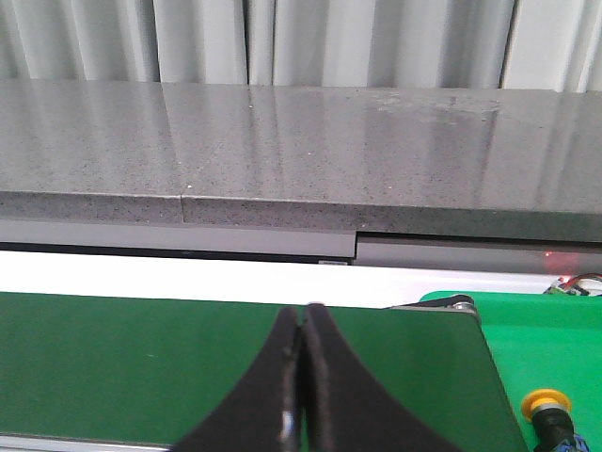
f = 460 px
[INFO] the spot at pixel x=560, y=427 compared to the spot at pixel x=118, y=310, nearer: The spot at pixel x=560, y=427.
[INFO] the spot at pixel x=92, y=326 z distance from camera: 411mm.
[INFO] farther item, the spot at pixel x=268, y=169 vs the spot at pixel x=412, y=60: The spot at pixel x=412, y=60.
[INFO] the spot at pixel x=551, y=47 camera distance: 1033mm.
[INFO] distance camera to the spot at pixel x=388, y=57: 1155mm.
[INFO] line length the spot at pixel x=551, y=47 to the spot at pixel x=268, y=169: 770mm.
